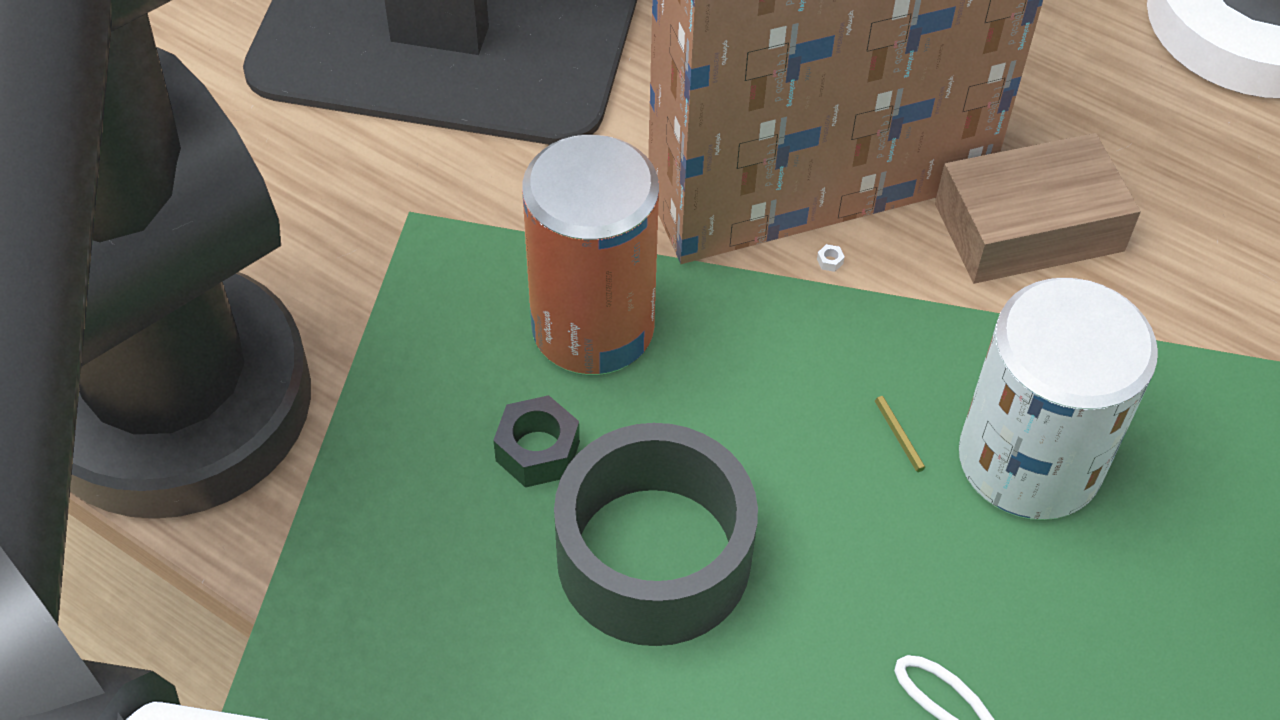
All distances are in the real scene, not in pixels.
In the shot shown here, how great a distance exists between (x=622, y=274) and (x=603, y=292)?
0.047ft

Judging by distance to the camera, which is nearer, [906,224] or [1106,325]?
[1106,325]

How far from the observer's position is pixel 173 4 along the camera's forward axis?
104.3 cm

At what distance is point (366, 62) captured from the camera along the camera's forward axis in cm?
100.3

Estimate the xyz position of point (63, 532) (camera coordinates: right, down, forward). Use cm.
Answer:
(-17.5, 5.2, 50.8)

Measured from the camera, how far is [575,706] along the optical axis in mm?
780

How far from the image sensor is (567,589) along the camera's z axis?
80.4cm

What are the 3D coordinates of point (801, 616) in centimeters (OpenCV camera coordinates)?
(7.8, 12.4, 80.8)

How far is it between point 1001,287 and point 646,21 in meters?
0.284

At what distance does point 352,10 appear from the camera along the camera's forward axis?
1.028 meters

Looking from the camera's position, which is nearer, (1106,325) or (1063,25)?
(1106,325)

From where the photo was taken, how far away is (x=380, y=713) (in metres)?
0.777

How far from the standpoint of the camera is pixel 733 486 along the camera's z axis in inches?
31.23

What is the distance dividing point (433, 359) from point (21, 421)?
40.6cm

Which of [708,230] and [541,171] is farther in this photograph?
[708,230]

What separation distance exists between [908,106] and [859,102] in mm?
32

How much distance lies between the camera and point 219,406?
2.727 ft
